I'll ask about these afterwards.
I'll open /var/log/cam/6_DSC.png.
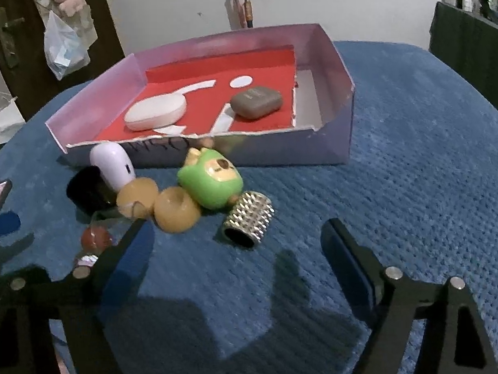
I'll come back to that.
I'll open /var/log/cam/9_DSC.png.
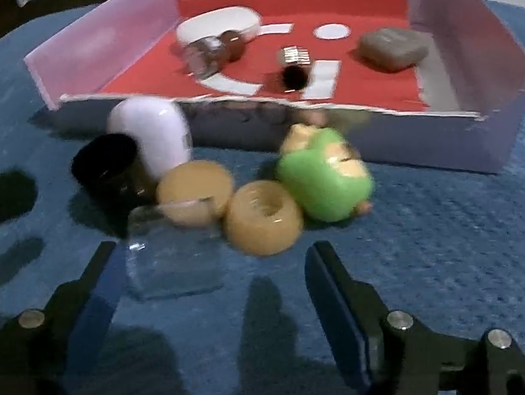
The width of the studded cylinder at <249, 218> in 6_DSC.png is 0.026 m.
